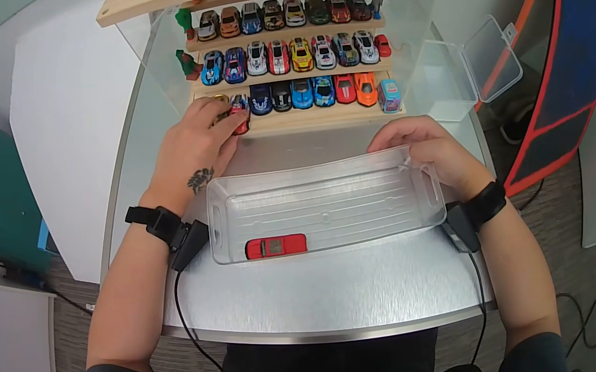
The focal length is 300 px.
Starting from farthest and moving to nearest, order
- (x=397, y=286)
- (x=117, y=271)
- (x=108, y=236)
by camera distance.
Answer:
1. (x=108, y=236)
2. (x=397, y=286)
3. (x=117, y=271)

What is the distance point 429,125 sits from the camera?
1.072 ft

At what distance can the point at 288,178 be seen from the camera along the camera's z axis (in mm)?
393

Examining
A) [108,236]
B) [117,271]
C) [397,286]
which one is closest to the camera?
[117,271]

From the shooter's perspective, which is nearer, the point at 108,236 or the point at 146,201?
the point at 146,201

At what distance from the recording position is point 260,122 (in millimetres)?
416

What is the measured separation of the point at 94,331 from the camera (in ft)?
0.862

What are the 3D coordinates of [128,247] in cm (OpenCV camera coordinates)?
(-19.9, 7.8, 30.5)

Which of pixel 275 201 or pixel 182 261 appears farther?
pixel 275 201

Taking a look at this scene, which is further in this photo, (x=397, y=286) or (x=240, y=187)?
(x=240, y=187)

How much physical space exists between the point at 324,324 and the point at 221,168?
0.237m

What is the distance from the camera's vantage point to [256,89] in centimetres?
41.2

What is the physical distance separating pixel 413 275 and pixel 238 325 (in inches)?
8.85

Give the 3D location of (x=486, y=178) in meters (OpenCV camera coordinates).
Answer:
(0.230, -0.004, 0.306)

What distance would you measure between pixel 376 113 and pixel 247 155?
19.6 centimetres

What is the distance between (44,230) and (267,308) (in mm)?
1121

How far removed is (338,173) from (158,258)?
254mm

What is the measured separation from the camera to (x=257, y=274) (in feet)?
1.165

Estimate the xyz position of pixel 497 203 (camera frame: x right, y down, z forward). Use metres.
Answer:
(0.246, 0.027, 0.301)

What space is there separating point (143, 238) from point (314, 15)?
0.366 metres

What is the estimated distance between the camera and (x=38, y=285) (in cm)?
97.0

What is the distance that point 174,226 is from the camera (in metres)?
0.331

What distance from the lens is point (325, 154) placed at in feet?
1.350
